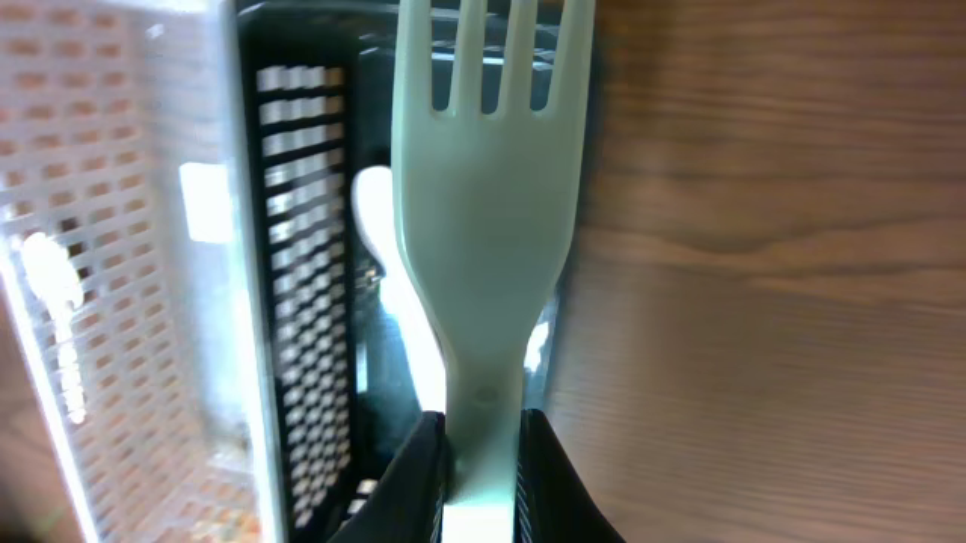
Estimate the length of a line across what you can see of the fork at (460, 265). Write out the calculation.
Physical size ~ 2.4 cm
Edge pixels: (403, 262), (560, 272)
Apparent size = sqrt((560 - 403)**2 + (272 - 262)**2) = 157 px
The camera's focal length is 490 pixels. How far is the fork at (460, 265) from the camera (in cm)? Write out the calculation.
Distance from the camera = focal length * physical size / apparent size = 490 * 2.4 / 157 = 7.5 cm
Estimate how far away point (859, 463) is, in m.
0.280
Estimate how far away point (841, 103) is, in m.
0.215
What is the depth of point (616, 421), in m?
0.297
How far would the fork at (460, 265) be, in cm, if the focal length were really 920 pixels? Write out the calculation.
Distance from the camera = focal length * physical size / apparent size = 920 * 2.4 / 157 = 14.1 cm
